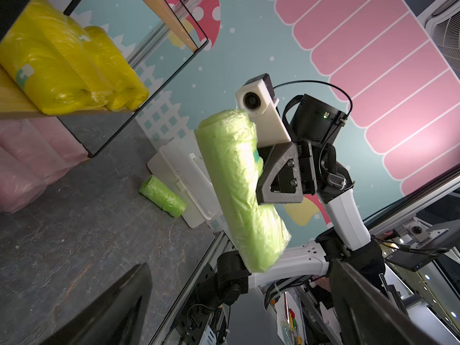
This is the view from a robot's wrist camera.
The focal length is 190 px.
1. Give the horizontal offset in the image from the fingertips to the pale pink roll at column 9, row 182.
left: 29.6 cm
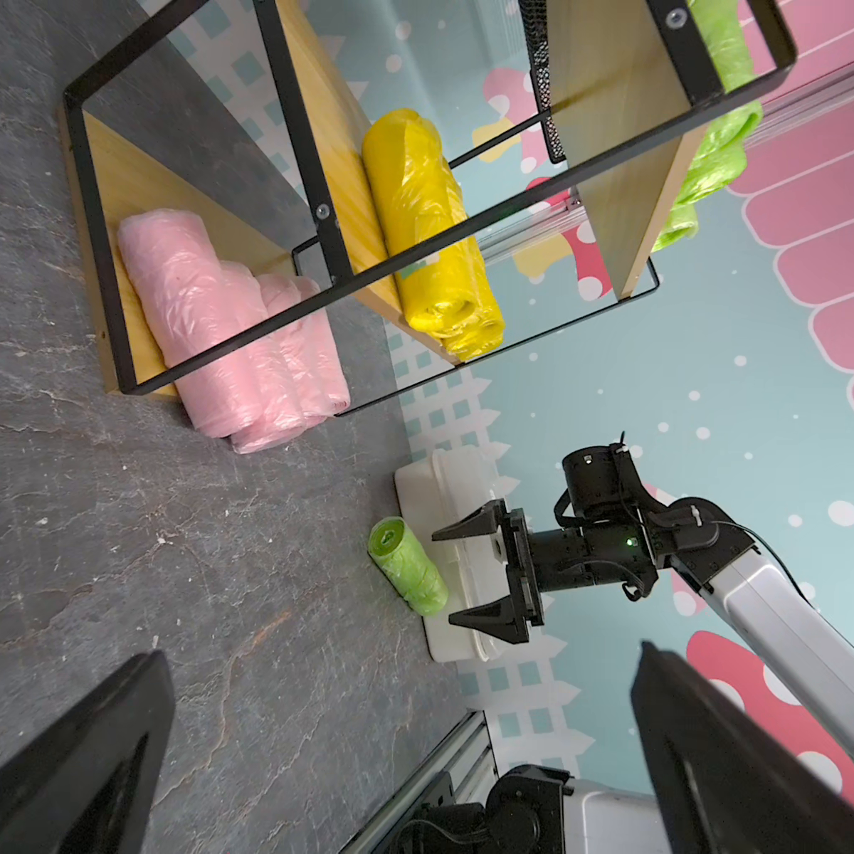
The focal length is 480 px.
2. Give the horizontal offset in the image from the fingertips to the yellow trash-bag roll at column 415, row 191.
right: 1.3 cm
